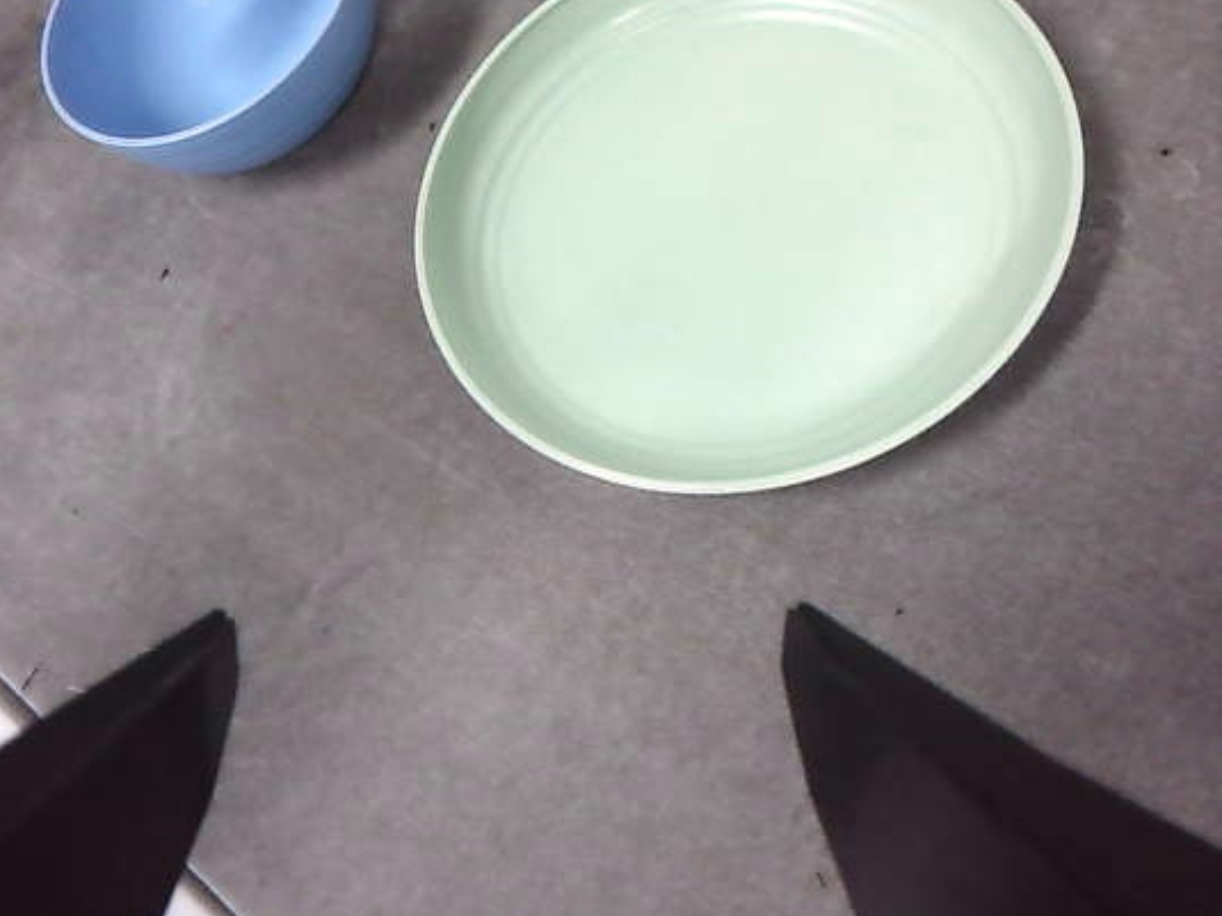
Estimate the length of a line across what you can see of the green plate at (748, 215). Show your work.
True size: about 19.7 cm
Edges: (426, 312), (1072, 97)
Size in the image = sqrt((1072 - 426)^2 + (312 - 97)^2) = 681 px
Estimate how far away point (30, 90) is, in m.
0.48
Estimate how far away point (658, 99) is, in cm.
35.8
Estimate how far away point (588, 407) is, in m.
0.33
